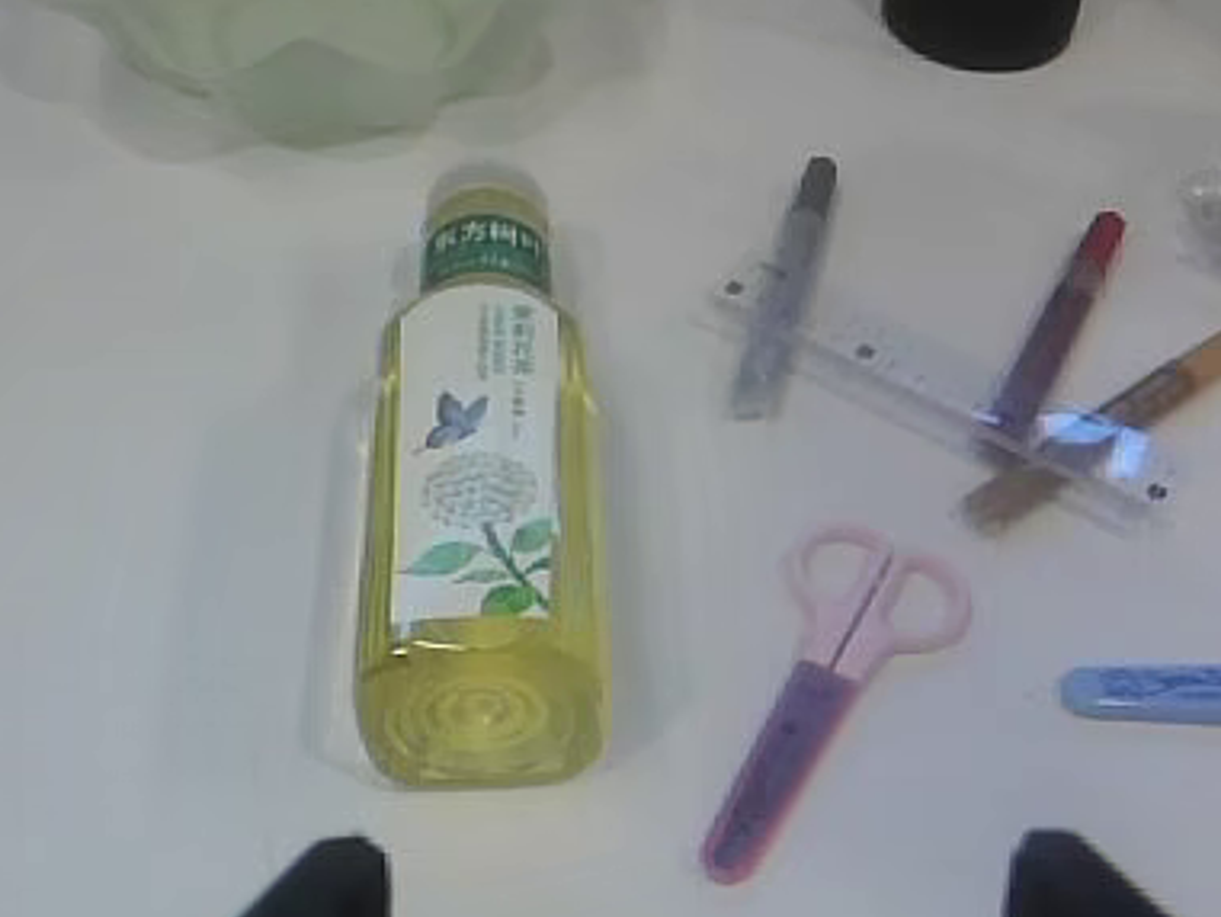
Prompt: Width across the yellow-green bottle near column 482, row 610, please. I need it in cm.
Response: It's about 5.7 centimeters across.

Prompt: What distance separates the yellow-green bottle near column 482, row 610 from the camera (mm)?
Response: 368 millimeters.

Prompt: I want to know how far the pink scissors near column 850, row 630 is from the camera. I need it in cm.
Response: I'd estimate 44.6 centimeters.

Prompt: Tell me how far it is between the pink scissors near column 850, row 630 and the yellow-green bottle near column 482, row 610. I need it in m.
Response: ~0.124 meters

